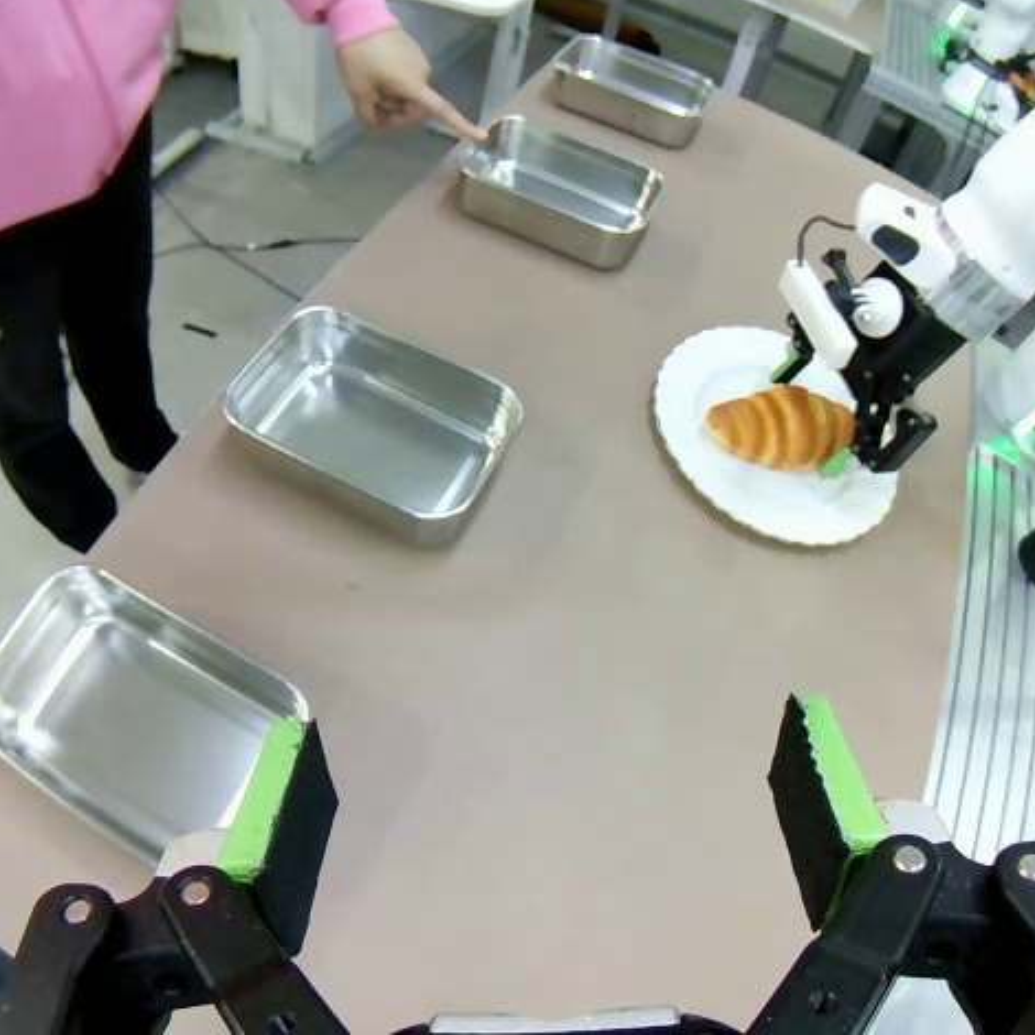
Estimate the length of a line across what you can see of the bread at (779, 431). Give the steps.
Real size ~ 6.8 cm
Opposite edges: (779, 386), (779, 470)
Size in pixels = 470 - 386 = 84 px
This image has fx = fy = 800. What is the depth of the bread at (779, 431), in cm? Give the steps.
Distance from the camera = focal length * real size / size in pixels = 800 * 6.8 / 84 = 64.8 cm
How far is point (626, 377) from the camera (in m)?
0.652
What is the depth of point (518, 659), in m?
0.511
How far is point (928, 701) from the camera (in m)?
0.535
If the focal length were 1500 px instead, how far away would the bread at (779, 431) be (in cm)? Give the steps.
Distance from the camera = focal length * real size / size in pixels = 1500 * 6.8 / 84 = 121.4 cm
